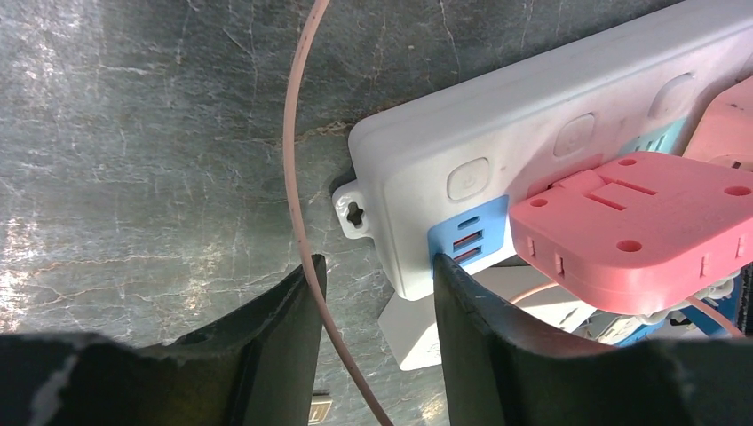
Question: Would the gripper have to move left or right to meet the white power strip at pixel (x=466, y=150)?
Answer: Right

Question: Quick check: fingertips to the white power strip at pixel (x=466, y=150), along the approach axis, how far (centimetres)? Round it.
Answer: Approximately 1 cm

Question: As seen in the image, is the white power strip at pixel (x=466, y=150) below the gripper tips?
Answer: No

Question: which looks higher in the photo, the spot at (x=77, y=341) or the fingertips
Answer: The fingertips

